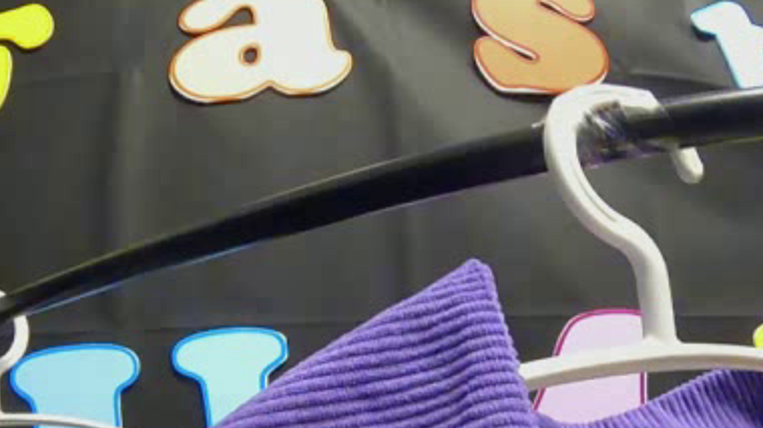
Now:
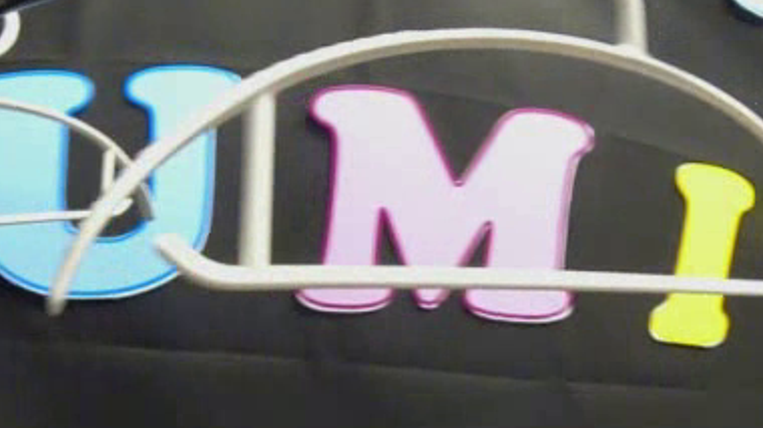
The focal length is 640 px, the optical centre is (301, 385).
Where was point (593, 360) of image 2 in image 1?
out of view
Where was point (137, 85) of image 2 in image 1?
[184, 354]
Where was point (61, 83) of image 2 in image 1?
[104, 357]
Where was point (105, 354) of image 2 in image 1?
out of view
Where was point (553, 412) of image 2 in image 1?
out of view
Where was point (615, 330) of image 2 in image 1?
out of view
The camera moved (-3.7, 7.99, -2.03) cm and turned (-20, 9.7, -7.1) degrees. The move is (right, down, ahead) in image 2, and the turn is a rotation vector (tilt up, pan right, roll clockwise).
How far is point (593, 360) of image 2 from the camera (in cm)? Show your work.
Same point in image 1: out of view, so can't triangulate
Depth by eye ~ 78.5 cm
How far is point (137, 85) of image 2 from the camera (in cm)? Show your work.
Same point in image 1: (184, 354)
Lens distortion: too large to triangulate
Depth by eye ~ 62.1 cm
